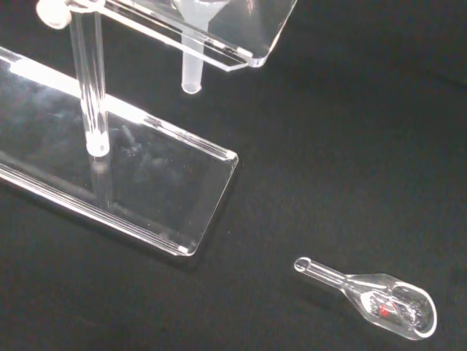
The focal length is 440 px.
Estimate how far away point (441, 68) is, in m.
0.475
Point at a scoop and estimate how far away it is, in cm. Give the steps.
Position in the image: (376, 299)
Edge pixels: (294, 264), (436, 323)
Size in the image = sqrt((436 - 294)^2 + (323 - 264)^2) = 154 px
Actual size: about 10.7 cm
Distance from the camera = focal length * actual size / size in the image = 440 * 10.7 / 154 = 30.6 cm
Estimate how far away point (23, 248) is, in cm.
29.6
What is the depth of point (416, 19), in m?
0.506
